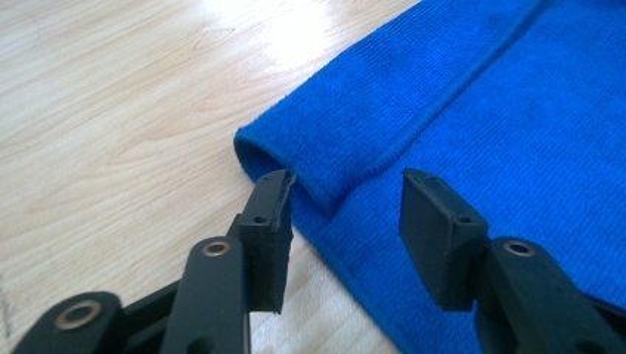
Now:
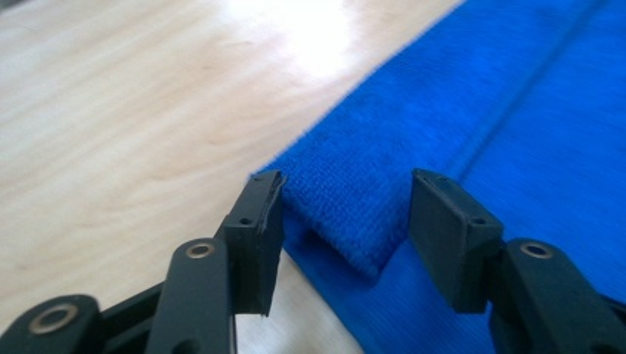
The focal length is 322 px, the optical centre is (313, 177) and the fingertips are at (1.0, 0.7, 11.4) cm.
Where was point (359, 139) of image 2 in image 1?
[330, 102]
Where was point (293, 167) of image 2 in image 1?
[273, 121]
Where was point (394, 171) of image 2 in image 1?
[356, 132]
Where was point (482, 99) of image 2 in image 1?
[432, 86]
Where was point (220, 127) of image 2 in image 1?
[207, 97]
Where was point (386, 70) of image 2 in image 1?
[356, 51]
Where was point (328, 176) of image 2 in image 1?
[302, 127]
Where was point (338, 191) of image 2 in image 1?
[310, 139]
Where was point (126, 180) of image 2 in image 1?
[123, 141]
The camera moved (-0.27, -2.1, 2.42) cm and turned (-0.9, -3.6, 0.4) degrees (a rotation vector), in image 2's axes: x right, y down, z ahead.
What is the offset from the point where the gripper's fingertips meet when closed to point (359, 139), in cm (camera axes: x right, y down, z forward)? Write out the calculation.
Same point in image 1: (330, 102)
Lens distortion: small
With the camera's turn undone = (330, 102) rotated by (0.9, 3.6, -0.4) degrees = (350, 96)
Shift in y = 96 - 139 = -43 px
Pixels from centre = 96 - 177 = -81 px
Depth = (focal length * move down - pixels from centre * move ahead) / shift = (322 * (-2.1) - (-81) * 2.42) / (-43) = (-676.2 - (-196.02)) / (-43) = -480.18 / (-43) = 11.2 cm
Right of the camera = (x - centre x) * depth / focal length = (359 - 313) * 11.2 / 322 = 1.6 cm
Down from the camera = (y - centre y) * depth / focal length = (139 - 177) * 11.2 / 322 = -1.3 cm
Offset = (right, down, depth) - fingertips = (1.6, -1.3, 11.2) - (1.0, 0.7, 11.4) = (0.6, -2.0, -0.2) cm
Between the fingers? no
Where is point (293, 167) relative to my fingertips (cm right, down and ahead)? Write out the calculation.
Same point in image 1: (273, 121)
Lens distortion: small
With the camera's turn undone = (273, 121) rotated by (0.9, 3.6, -0.4) degrees = (293, 116)
Shift in y = 116 - 167 = -51 px
Pixels from centre = 116 - 177 = -61 px
Depth = (focal length * move down - pixels from centre * move ahead) / shift = (322 * (-2.1) - (-61) * 2.42) / (-51) = (-676.2 - (-147.62)) / (-51) = -528.58 / (-51) = 10.4 cm
Right of the camera = (x - centre x) * depth / focal length = (293 - 313) * 10.4 / 322 = -0.6 cm
Down from the camera = (y - centre y) * depth / focal length = (167 - 177) * 10.4 / 322 = -0.3 cm
Offset = (right, down, depth) - fingertips = (-0.6, -0.3, 10.4) - (1.0, 0.7, 11.4) = (-1.6, -1.0, -1.0) cm
Between the fingers? maybe
